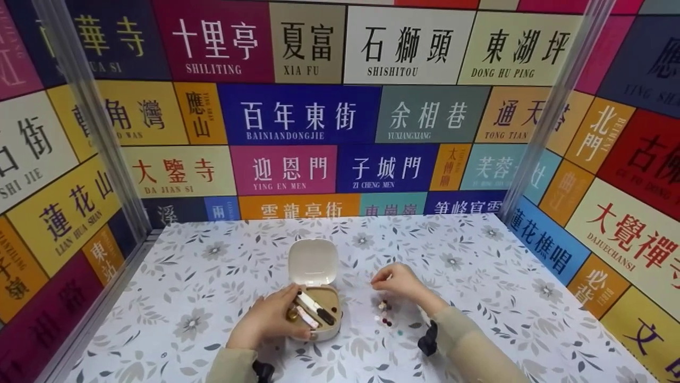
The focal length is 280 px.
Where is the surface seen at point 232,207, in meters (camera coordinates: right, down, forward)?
(-0.316, 0.036, 0.881)

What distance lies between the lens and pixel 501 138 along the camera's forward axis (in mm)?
845

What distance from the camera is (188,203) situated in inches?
33.97

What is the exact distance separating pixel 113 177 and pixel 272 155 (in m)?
0.433

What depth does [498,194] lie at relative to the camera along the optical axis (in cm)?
96.7

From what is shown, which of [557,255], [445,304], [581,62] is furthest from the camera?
[557,255]

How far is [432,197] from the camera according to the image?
939mm

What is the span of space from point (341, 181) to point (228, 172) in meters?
0.340

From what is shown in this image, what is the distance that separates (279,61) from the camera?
658 mm

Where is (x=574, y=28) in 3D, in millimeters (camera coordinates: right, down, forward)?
(598, -416, 694)

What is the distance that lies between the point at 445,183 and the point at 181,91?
0.803 metres

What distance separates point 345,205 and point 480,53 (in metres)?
0.555

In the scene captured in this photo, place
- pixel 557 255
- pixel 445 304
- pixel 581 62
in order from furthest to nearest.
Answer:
pixel 557 255 > pixel 581 62 > pixel 445 304

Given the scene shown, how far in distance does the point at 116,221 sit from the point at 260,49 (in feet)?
1.998

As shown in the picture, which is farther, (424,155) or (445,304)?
(424,155)

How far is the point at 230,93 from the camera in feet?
2.287

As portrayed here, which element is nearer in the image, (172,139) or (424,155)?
(172,139)

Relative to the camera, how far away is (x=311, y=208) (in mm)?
914

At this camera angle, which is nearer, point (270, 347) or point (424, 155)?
point (270, 347)

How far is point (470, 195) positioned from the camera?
960mm

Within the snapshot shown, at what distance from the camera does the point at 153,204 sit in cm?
84.1

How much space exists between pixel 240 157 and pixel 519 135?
82.9 cm

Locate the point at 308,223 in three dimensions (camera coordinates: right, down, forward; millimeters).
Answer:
(-79, 87, 901)
